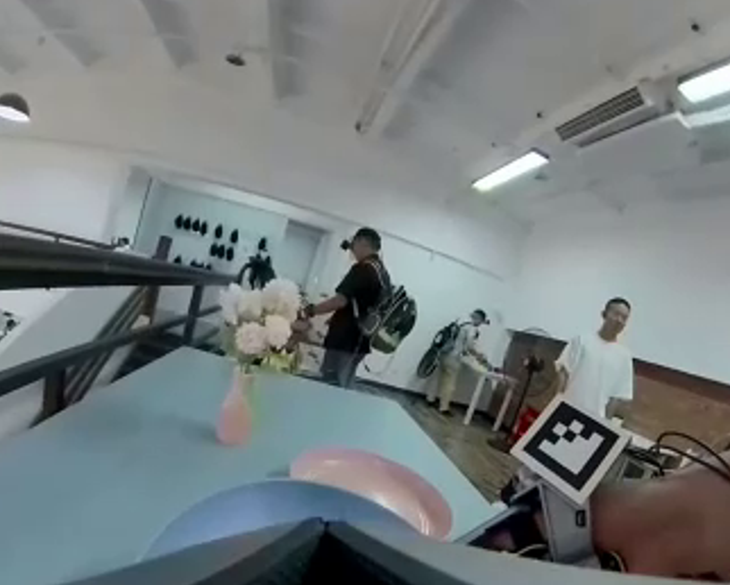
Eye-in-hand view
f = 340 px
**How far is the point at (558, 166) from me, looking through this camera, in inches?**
That's 149.4 inches.

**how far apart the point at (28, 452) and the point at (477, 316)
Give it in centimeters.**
About 517.5 centimeters.

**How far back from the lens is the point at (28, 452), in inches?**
Somewhere near 10.9 inches.

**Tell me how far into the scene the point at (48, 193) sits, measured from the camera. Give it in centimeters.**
Depth: 383.7 centimeters.

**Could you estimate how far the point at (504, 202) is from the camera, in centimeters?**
I'd say 522.5 centimeters.

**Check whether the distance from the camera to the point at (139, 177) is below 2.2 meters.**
nope

